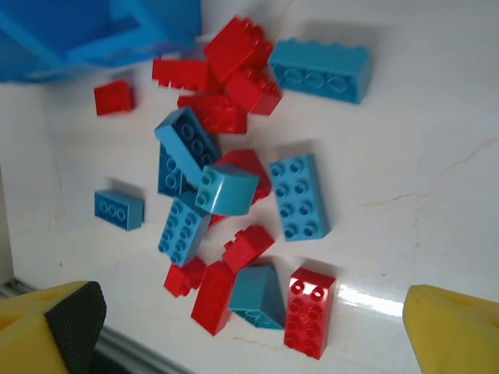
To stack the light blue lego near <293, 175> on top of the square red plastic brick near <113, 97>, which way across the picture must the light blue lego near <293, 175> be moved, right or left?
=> Left
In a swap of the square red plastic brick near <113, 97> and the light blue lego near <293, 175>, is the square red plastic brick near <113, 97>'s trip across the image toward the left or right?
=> Right
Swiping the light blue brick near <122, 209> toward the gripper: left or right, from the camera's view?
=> Right
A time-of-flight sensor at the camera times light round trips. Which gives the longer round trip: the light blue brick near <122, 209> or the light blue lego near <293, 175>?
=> The light blue brick
